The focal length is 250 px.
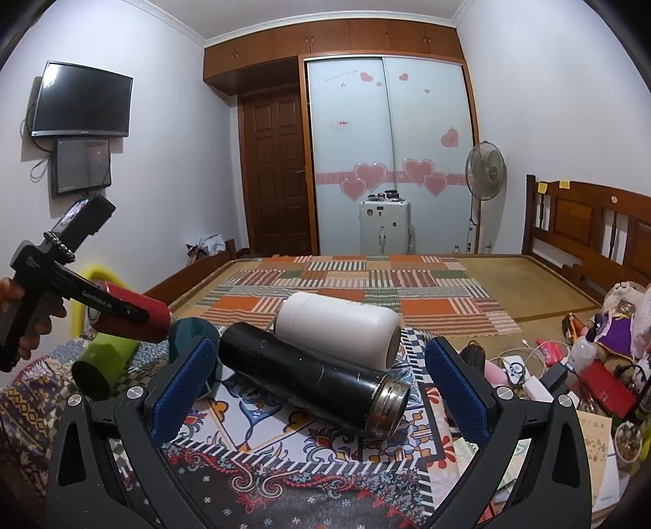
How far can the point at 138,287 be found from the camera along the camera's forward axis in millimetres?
1340

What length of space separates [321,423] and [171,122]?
2231 mm

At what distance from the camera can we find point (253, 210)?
2.84 meters

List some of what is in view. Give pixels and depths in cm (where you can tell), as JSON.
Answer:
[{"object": "white cup", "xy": [338, 330], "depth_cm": 24.9}, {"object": "fan", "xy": [484, 171], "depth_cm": 134.6}, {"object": "black flask", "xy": [309, 379], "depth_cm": 20.1}, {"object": "red cup", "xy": [156, 321], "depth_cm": 26.0}, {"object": "wooden headboard", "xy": [590, 228]}]

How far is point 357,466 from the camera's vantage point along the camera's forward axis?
16.0cm

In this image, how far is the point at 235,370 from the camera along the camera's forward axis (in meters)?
0.26

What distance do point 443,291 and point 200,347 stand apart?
0.94 meters

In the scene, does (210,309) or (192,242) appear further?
(192,242)

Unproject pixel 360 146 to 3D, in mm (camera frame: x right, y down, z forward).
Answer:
(361, -1048, 1936)

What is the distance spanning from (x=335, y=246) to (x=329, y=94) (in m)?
1.40

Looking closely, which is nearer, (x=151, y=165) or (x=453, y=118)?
(x=151, y=165)

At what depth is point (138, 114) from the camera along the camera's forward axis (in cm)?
114.7

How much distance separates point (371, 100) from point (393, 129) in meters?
0.32

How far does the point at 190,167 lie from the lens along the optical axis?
188.8cm

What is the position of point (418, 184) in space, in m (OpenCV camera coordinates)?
(0.857, -0.733, 1.947)

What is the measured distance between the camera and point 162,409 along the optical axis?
0.06 m

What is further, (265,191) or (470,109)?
(265,191)

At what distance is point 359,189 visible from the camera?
2.06 meters
